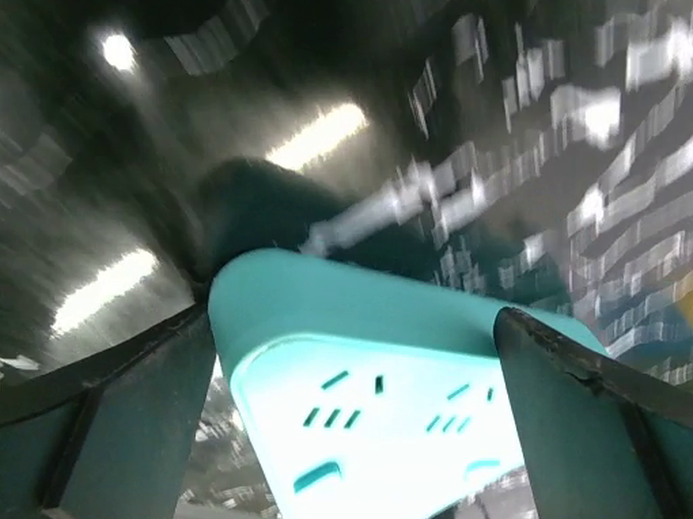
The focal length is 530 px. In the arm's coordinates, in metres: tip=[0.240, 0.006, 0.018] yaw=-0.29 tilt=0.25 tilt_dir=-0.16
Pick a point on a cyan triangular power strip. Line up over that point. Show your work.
Cyan triangular power strip: at (363, 372)
Going straight down, the gripper lands at: (353, 316)
Gap right in the picture ≈ -0.003 m
Gap up in the picture ≈ 0.005 m (measured parallel to the ground, though from here the point appears below the landing spot)
Picture right, in the arm's axes = (cos(yaw), sin(yaw)) = (cos(-0.29), sin(-0.29)) = (0.958, -0.286)
Picture up, in the arm's axes = (-sin(yaw), cos(yaw)) = (0.286, 0.958)
Move = gap right × picture right + gap up × picture up = -0.003 × (0.958, -0.286) + 0.005 × (0.286, 0.958) = (-0.001, 0.006) m
Goal = tip + move = (0.240, 0.006) + (-0.001, 0.006) = (0.239, 0.012) m
Distance to move = √((-0.001)² + 0.006²) = 0.006 m
Lined up to begin with (within 0.02 m)? 0.006 < 0.02, so yes
